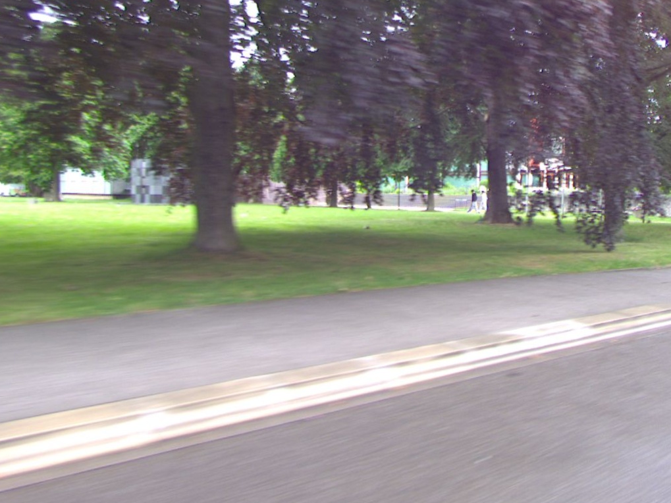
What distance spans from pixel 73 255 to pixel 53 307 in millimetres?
5461

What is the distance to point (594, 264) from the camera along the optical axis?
1301 cm

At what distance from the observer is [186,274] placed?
1018 cm

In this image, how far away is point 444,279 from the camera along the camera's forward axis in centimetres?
1028

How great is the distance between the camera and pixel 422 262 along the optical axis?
1194 centimetres

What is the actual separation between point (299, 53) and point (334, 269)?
4.87 m

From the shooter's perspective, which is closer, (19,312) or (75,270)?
(19,312)

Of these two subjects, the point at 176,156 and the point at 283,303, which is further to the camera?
the point at 176,156

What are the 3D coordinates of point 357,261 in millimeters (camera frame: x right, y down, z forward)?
(409, 176, 11965)

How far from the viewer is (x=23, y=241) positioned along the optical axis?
53.1 feet

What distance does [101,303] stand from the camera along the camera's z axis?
25.4 ft

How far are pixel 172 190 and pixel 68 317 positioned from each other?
40.9 feet

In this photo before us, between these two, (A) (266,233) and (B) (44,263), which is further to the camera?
(A) (266,233)

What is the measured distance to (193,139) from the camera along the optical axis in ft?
39.3

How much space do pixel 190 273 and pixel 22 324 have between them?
11.9 ft

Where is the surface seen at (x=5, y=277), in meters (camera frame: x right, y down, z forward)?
(-4.68, 0.34, 9.83)

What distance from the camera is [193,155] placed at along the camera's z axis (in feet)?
39.5

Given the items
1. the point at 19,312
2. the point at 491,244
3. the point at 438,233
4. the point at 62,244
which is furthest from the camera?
the point at 438,233

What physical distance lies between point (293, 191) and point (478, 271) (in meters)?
10.4

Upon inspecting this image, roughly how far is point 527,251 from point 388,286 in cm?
620

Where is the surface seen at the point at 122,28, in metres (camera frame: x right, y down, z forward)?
(-1.80, -1.82, 5.62)

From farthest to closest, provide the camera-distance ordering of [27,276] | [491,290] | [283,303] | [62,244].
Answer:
[62,244] > [27,276] > [491,290] > [283,303]

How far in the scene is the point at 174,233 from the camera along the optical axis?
1847 centimetres
